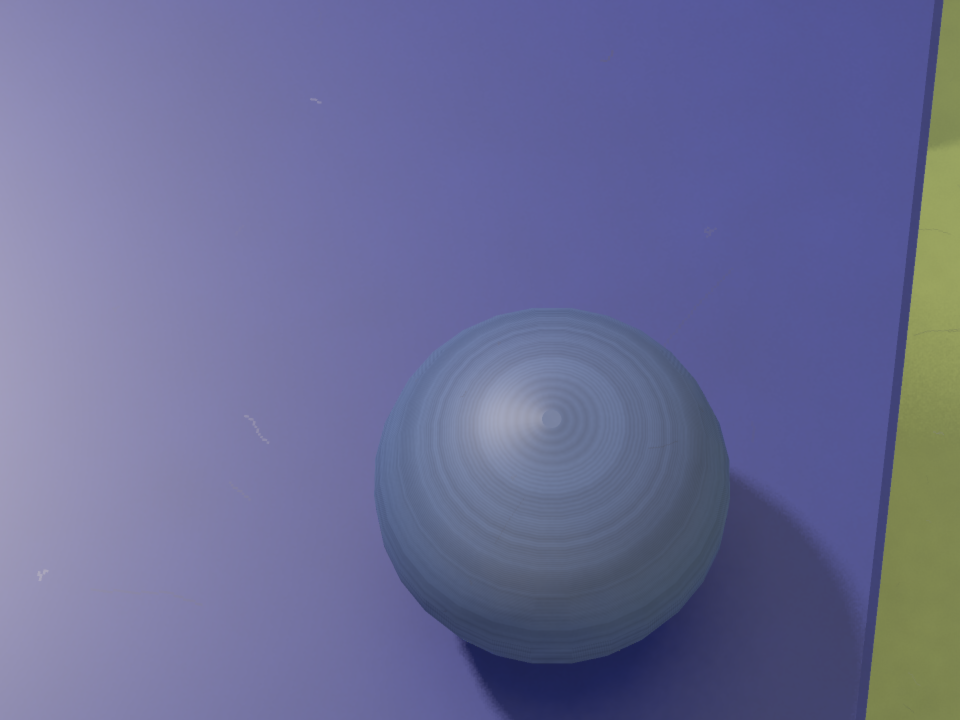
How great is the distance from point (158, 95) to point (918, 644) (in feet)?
2.630

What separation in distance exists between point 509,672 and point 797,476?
70 mm

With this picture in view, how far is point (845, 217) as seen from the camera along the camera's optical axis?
2.157 feet

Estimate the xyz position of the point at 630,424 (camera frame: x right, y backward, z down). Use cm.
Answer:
(2.7, -57.2, 1.2)

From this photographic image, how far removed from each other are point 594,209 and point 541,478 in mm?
107

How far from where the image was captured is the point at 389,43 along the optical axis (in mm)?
676

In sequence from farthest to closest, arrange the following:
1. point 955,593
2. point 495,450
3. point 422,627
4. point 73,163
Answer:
1. point 955,593
2. point 73,163
3. point 422,627
4. point 495,450

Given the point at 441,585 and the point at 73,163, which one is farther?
the point at 73,163

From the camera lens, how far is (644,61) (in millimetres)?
673

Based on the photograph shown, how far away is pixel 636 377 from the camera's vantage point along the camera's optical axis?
579 millimetres

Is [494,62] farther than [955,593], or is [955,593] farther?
[955,593]

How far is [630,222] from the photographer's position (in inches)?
25.91

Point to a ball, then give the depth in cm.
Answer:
(552, 485), 56.7 cm

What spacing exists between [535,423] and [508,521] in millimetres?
18

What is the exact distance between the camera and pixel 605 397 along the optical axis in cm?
57.3

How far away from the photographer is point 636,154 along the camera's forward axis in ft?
2.179

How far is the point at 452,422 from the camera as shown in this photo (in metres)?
0.575

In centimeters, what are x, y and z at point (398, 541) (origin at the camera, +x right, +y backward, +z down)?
(-1.5, -58.6, 3.3)
